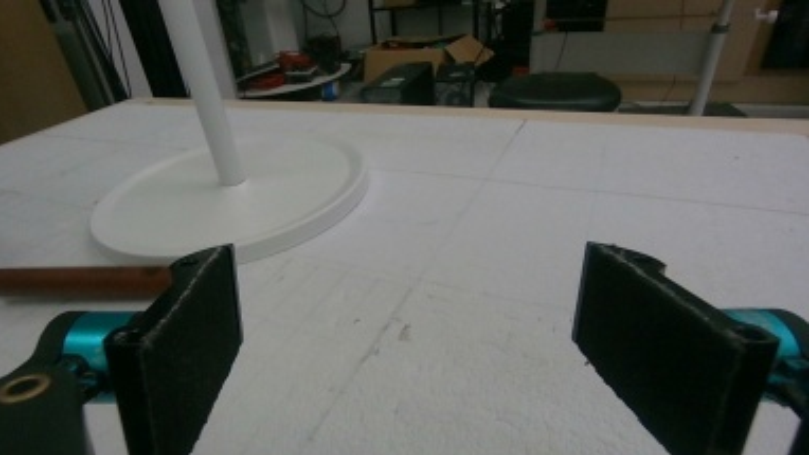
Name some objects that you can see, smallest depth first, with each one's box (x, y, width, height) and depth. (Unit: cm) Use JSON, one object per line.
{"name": "white round base stand", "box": [91, 138, 277, 124], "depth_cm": 33.2}
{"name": "black stool", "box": [489, 72, 132, 40], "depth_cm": 113.7}
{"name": "cardboard box", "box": [364, 36, 129, 47], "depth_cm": 271.2}

